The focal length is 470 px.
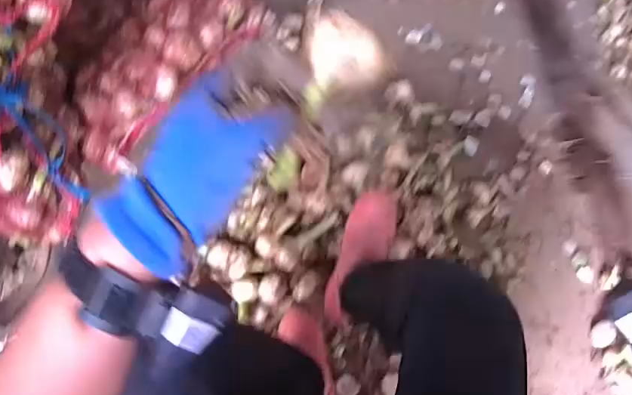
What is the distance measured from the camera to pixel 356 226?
0.761m

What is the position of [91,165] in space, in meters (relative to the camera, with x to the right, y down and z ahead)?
(-0.326, -0.057, 0.621)

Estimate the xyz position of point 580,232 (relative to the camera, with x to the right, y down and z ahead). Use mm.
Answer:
(567, 57, 882)

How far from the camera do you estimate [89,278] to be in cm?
23.1

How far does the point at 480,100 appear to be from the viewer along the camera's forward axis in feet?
3.548

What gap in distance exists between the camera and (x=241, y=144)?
241 mm

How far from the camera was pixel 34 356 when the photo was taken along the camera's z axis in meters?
0.212

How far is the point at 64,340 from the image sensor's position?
0.716 feet

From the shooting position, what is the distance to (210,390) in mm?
444

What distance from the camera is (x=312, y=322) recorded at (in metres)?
0.792

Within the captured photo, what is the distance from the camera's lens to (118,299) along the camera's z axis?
23.3 centimetres
